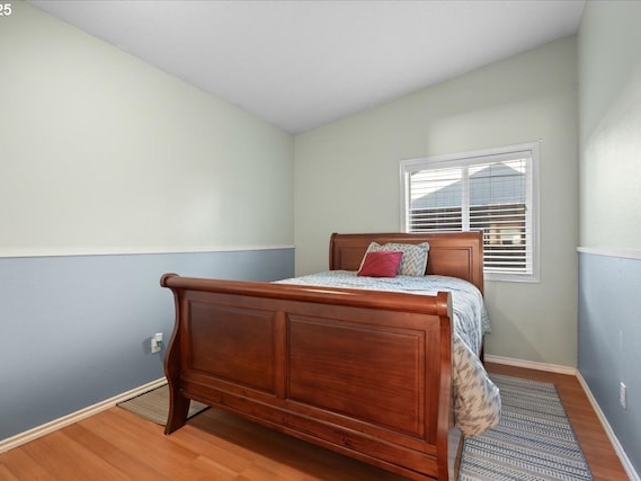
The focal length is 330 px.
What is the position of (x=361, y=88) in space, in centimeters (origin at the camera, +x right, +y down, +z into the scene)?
(40, -151, 325)

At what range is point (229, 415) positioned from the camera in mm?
2141

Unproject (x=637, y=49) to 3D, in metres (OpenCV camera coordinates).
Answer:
(1.44, -0.87, 1.49)

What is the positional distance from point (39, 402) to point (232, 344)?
50.0 inches

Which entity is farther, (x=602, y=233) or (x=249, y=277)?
(x=249, y=277)

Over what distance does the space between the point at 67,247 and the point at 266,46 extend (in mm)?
1986

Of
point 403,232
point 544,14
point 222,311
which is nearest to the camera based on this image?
point 222,311

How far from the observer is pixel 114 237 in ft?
7.69

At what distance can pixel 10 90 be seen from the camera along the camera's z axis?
186cm

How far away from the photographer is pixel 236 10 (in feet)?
6.85

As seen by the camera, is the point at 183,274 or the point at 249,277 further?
the point at 249,277

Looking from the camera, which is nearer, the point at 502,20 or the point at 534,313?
the point at 502,20

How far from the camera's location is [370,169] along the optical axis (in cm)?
375

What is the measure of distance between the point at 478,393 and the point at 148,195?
2.53 metres

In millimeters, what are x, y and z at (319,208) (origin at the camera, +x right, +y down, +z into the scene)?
(-14, -395, 4090)

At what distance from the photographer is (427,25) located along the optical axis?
2.38m

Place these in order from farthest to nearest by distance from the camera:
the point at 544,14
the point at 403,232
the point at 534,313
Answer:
the point at 403,232, the point at 534,313, the point at 544,14

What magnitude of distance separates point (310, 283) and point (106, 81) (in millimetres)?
2067

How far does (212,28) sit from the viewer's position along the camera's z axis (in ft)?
7.32

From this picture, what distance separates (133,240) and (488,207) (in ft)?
10.3

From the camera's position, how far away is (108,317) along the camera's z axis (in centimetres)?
230

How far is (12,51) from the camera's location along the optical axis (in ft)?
6.11

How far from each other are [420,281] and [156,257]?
2.18 metres
